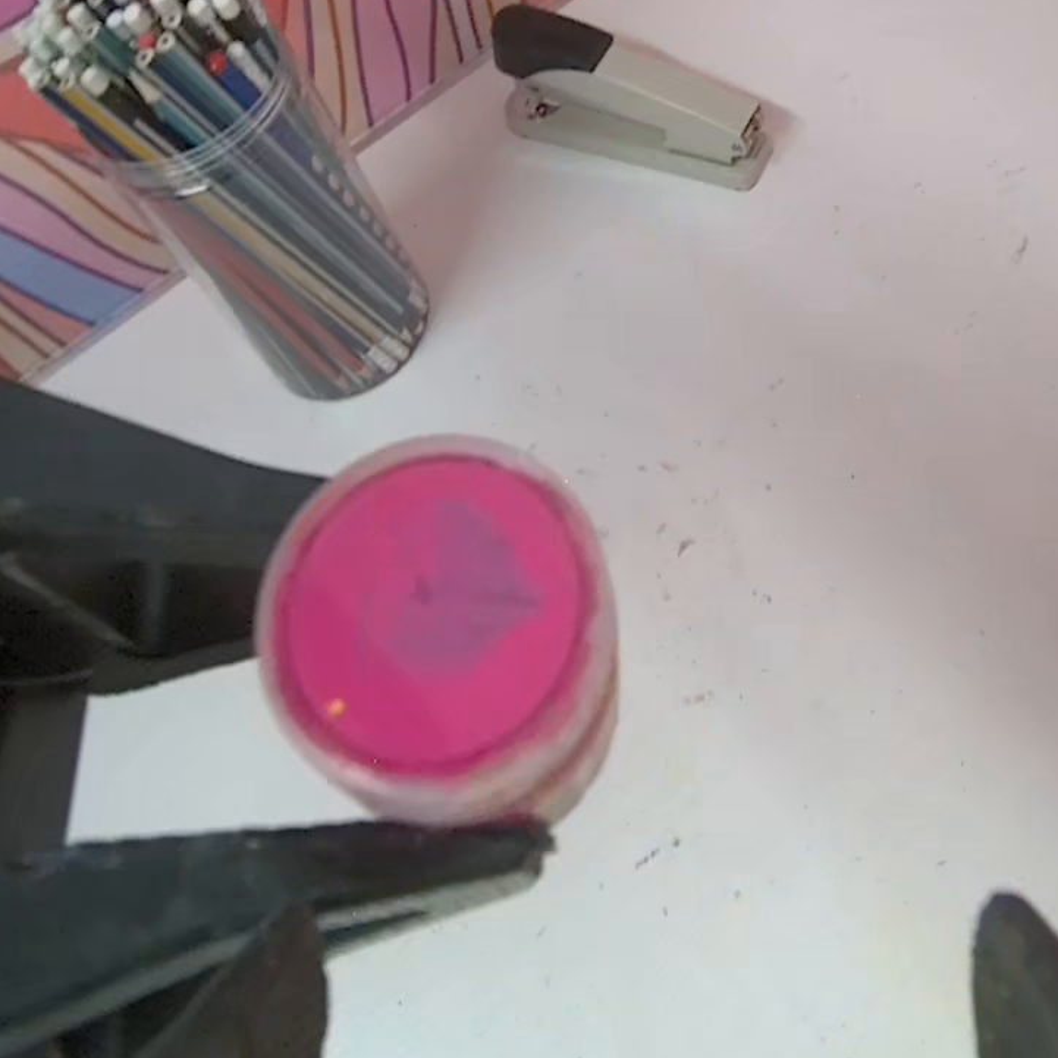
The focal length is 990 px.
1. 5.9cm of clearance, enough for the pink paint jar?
Yes.
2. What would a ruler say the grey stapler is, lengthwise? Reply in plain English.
About 14.2cm, I think.
